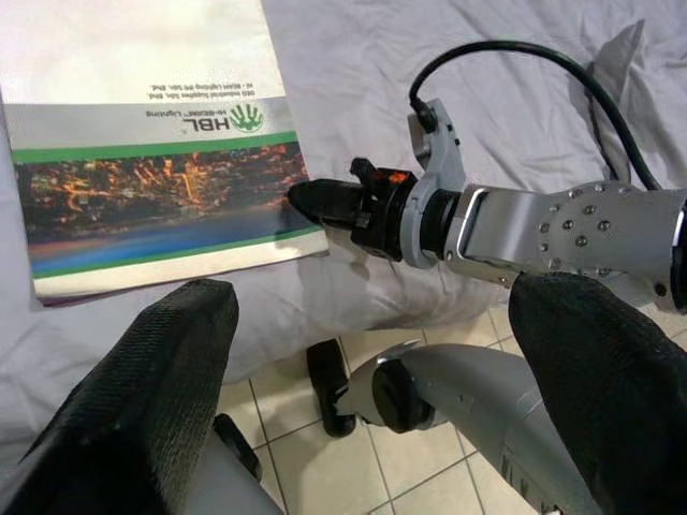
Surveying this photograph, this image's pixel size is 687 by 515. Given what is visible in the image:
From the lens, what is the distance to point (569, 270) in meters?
0.215

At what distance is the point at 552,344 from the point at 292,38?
359 millimetres

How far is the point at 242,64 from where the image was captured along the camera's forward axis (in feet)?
1.126

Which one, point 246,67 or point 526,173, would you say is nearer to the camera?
point 246,67

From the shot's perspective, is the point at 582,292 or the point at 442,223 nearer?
the point at 582,292

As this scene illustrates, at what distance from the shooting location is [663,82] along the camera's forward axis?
0.512m

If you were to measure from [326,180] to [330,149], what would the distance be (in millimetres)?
50

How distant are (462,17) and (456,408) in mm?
402

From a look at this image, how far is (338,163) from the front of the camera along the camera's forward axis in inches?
14.36

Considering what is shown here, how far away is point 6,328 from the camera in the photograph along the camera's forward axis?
25.0 cm

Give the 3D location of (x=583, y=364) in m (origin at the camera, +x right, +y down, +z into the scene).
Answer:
(0.041, 0.018, 0.074)

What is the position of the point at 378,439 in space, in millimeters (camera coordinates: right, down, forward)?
(63, 354, 846)

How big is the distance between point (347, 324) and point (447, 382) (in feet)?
0.371

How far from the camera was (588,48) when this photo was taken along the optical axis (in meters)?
0.542

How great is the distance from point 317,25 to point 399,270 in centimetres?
22.9

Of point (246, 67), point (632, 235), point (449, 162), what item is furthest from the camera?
point (246, 67)

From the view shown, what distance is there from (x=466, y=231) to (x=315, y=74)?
0.205 meters

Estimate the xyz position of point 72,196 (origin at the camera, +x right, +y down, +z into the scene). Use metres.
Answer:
(-0.176, -0.039, 0.276)

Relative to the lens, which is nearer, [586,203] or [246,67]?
[586,203]

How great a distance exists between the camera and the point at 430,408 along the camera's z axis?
0.451m

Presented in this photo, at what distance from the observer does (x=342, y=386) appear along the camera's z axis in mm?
797

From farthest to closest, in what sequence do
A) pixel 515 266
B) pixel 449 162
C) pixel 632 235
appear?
1. pixel 449 162
2. pixel 515 266
3. pixel 632 235

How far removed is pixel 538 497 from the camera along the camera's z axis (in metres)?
0.300
